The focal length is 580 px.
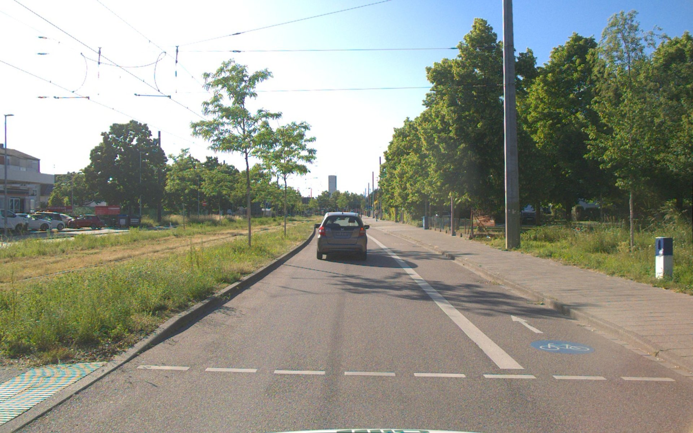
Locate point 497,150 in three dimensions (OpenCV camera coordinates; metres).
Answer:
(7.18, -2.94, 28.90)

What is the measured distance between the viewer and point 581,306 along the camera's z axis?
31.7ft

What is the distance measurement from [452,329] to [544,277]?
641 centimetres

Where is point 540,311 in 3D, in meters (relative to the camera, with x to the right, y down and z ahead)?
(3.16, 1.58, 9.77)

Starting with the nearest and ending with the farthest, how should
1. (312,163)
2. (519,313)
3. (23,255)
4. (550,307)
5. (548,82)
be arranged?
(519,313) → (550,307) → (23,255) → (312,163) → (548,82)

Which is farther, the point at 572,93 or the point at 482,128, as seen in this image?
the point at 572,93

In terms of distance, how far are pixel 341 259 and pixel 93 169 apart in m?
60.6

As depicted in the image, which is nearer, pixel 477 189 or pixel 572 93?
pixel 477 189

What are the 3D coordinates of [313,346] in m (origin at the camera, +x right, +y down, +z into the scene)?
(-0.45, 1.50, 6.85)

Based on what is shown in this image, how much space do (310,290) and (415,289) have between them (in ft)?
7.28

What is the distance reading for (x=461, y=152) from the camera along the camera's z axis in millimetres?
28152

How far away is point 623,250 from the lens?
1636 cm

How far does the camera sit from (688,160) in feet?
86.7

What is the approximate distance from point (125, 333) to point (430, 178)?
31662mm

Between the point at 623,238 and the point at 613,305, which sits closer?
the point at 613,305

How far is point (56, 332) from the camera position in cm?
640

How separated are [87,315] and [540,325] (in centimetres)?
612

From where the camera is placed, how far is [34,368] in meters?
5.63

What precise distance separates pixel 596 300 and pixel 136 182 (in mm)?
68665

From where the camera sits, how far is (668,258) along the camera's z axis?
39.8ft

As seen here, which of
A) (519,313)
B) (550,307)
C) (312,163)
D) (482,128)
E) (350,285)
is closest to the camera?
(519,313)

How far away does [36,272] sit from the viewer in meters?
14.6

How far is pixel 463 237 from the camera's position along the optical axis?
3156 centimetres
